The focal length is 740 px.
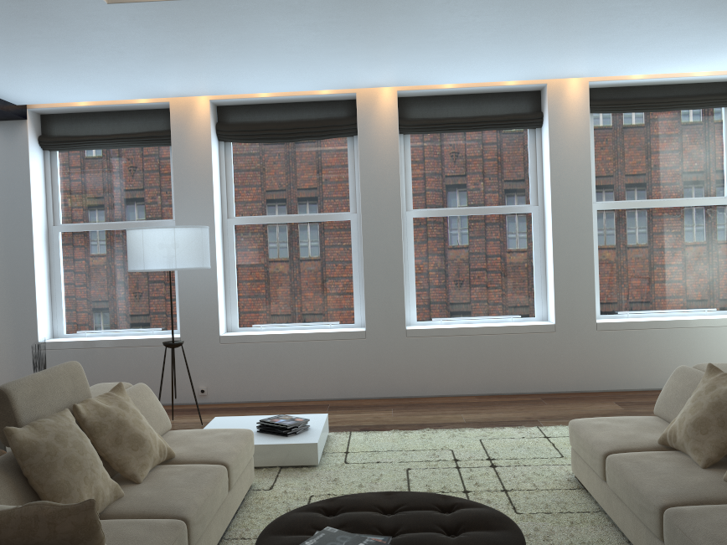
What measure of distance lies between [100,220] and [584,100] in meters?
5.03

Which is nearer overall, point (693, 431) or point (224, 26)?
point (693, 431)

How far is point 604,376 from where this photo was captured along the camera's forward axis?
285 inches

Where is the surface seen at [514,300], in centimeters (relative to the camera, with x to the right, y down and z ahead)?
(154, 28, 757)

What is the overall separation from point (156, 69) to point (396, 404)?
365 cm

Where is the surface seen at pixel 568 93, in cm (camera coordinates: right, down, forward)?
(197, -173, 717)

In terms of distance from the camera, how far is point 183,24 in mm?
4883

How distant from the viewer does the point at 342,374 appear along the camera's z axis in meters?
7.31

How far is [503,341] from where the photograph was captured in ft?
23.8

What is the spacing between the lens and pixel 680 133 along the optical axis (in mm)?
7511

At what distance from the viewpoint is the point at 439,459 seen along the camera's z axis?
5071mm

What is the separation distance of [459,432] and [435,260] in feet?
7.39

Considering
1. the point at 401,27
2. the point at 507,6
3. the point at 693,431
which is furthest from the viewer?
the point at 401,27

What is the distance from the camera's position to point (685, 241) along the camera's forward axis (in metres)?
7.50

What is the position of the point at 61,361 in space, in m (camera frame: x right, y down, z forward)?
(-3.02, 0.89, 7.40)

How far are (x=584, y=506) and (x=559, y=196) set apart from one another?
3784mm

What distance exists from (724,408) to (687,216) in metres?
4.42

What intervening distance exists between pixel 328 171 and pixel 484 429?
3.17 meters

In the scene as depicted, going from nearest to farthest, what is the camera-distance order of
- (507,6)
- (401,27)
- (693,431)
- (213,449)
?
1. (693,431)
2. (213,449)
3. (507,6)
4. (401,27)

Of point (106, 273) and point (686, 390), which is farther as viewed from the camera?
point (106, 273)

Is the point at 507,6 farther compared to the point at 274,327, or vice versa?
the point at 274,327

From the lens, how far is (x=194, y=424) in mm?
6500

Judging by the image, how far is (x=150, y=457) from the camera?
3675mm
